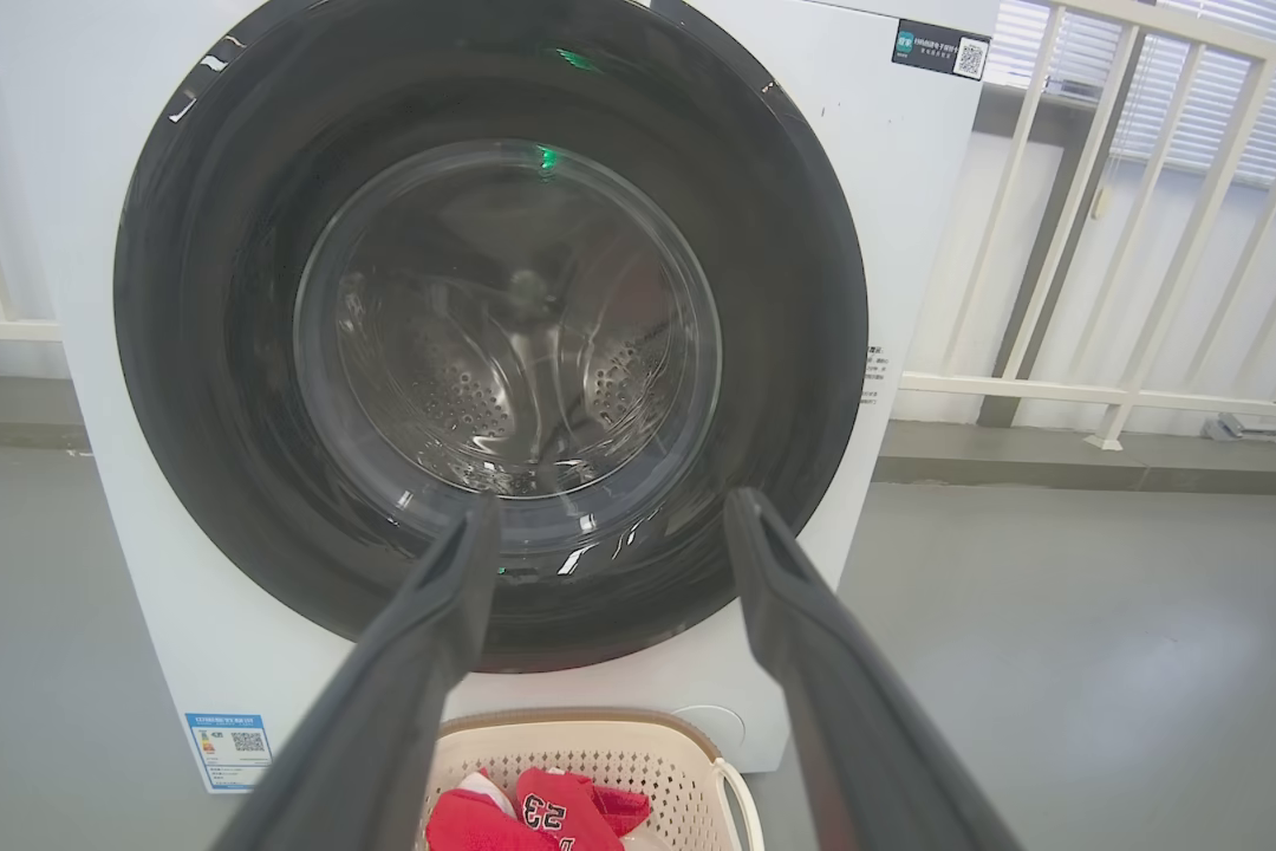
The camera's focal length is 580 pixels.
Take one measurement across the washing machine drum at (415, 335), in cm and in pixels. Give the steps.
Real span ≈ 48.0 cm
Endpoints: (117, 335), (865, 335)
Span in the image = 865 - 117 = 748 px
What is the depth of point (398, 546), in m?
0.45
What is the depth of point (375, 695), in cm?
6.7
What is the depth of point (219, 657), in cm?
48.7
